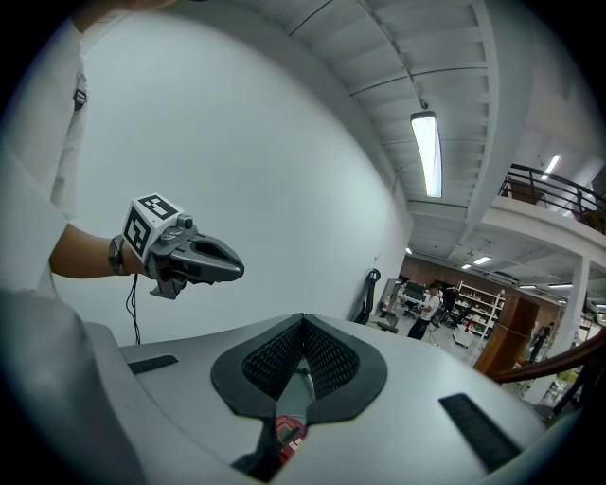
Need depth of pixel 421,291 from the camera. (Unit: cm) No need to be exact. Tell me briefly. The depth is 394 centimetres.
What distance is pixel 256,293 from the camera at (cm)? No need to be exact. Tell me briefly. 80 centimetres from the camera.
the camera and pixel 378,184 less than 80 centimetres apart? no
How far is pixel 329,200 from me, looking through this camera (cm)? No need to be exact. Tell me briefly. 99 centimetres, roughly.
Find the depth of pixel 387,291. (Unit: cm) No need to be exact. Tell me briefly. It's roughly 245 centimetres from the lens.
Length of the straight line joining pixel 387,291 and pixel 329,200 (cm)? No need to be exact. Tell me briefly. Somewhere around 237 centimetres.
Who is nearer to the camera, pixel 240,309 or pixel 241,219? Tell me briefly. The nearer one is pixel 241,219.
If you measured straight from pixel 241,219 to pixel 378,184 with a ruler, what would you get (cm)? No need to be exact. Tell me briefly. Just about 145 centimetres.
